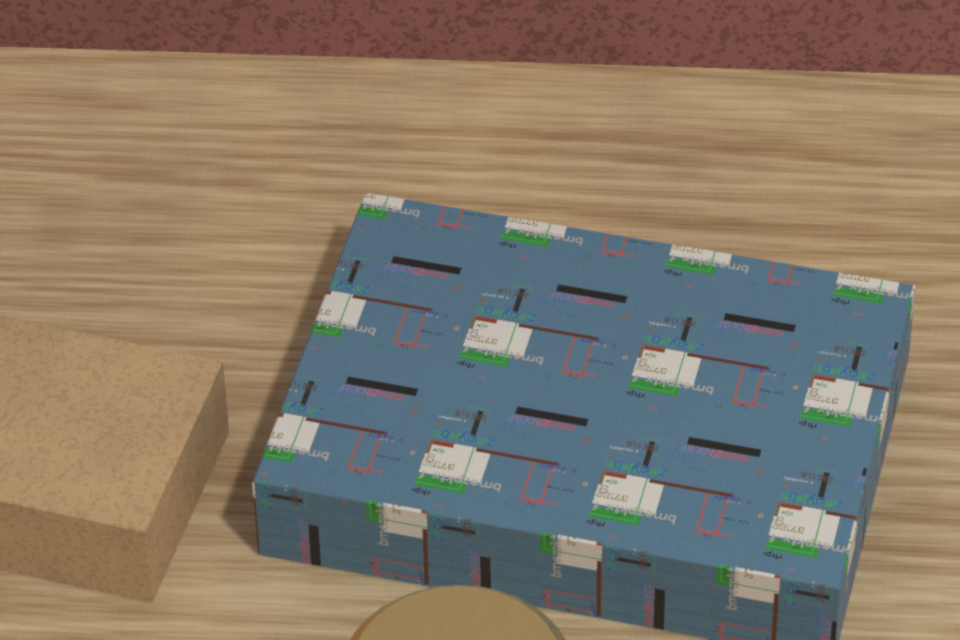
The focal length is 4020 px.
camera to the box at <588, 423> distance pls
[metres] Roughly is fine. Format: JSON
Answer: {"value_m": 1.4}
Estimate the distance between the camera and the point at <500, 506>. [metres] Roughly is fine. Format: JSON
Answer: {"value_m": 1.4}
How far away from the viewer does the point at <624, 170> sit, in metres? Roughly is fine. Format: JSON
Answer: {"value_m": 1.6}
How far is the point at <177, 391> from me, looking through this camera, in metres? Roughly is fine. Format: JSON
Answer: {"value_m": 1.4}
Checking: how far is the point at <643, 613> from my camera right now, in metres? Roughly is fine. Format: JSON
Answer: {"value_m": 1.4}
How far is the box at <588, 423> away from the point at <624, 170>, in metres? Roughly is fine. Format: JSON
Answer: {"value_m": 0.2}
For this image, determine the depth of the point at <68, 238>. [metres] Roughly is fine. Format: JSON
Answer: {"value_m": 1.5}
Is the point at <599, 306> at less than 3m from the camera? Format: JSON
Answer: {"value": true}
